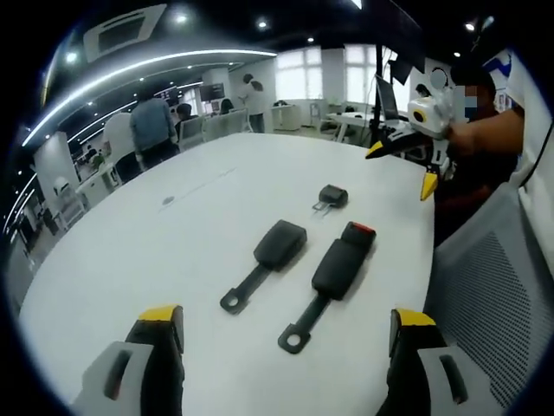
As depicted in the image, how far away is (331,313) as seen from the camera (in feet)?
0.604

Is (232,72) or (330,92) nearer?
(330,92)

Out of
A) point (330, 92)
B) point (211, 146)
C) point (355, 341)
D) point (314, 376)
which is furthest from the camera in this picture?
point (330, 92)

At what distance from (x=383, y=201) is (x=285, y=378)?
14.33 inches

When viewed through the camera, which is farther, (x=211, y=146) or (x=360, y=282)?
(x=211, y=146)

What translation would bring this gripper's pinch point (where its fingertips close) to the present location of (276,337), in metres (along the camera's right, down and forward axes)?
(-0.012, 0.064, 0.050)

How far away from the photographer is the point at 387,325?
16.1 centimetres

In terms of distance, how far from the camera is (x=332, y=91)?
328.8 centimetres

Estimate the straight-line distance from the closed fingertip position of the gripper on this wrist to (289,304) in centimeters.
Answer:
9.0

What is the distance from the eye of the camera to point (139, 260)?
0.249 m

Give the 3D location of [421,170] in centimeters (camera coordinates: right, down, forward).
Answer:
(48.0, -17.6, 49.5)

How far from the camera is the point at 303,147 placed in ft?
2.145

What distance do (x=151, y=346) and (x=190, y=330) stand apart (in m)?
0.140

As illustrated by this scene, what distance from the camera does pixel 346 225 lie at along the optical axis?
10.79 inches

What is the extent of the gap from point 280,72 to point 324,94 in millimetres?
1339

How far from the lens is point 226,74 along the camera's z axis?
3962 millimetres

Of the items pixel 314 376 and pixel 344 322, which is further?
pixel 344 322

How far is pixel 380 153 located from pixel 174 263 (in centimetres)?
41.0

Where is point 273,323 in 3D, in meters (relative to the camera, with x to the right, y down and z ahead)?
(-0.011, 0.112, 0.178)

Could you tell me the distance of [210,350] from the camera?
148 mm

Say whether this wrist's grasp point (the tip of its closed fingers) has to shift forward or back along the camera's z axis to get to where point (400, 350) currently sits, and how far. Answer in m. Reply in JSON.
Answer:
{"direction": "back", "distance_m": 0.060}

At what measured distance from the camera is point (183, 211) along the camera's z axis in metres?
0.355

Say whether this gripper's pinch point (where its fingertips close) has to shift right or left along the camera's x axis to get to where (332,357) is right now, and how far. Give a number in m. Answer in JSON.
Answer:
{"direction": "right", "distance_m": 0.045}

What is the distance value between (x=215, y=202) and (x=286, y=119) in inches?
149.54

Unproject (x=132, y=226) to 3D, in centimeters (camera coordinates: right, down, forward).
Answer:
(-36.3, 1.4, 32.6)

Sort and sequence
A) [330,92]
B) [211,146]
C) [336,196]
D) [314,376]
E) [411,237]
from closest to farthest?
[314,376] < [411,237] < [336,196] < [211,146] < [330,92]

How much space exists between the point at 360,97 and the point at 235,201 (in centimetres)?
412.8
